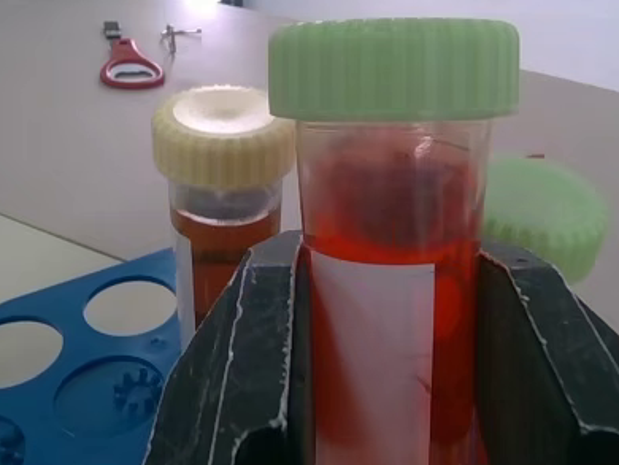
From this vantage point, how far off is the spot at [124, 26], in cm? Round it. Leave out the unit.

58

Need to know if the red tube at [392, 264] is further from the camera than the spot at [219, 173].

no

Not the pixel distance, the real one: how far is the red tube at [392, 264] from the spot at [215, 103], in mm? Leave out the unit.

92

